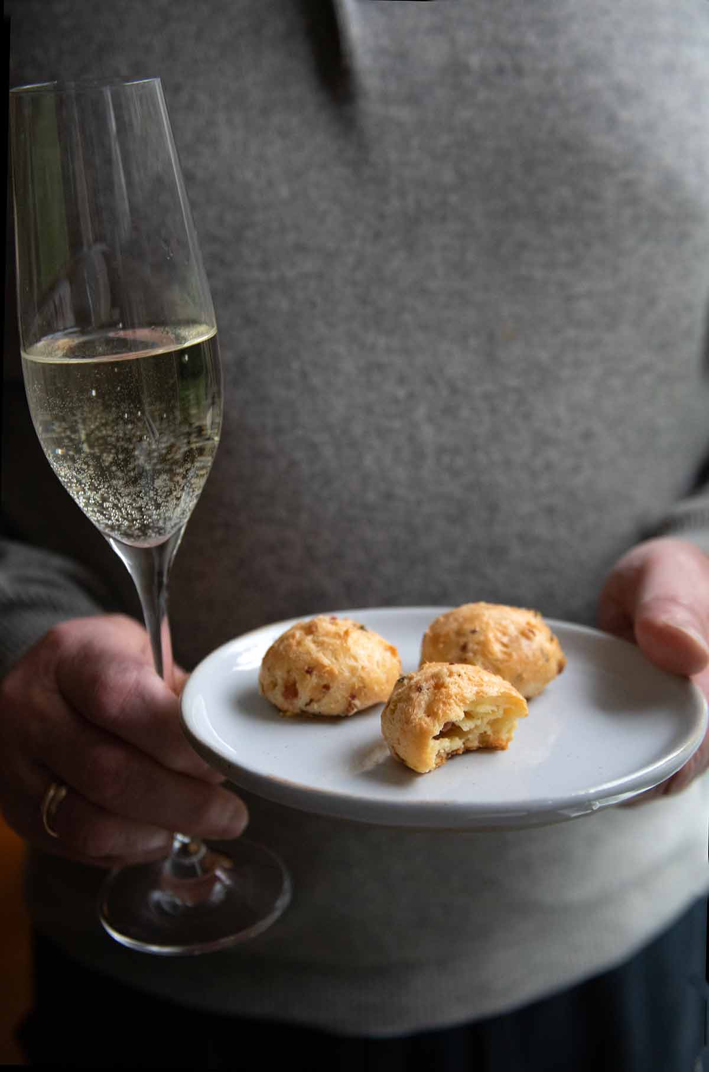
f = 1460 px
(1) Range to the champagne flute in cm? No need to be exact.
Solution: 39
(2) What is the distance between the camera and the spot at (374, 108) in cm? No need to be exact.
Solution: 53
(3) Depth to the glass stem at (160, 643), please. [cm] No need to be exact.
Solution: 44
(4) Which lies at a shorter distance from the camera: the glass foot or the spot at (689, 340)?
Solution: glass foot
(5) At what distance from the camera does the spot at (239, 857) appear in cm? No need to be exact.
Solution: 50
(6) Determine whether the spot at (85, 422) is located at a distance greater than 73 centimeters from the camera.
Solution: no
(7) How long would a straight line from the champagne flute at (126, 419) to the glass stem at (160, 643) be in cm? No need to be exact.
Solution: 8
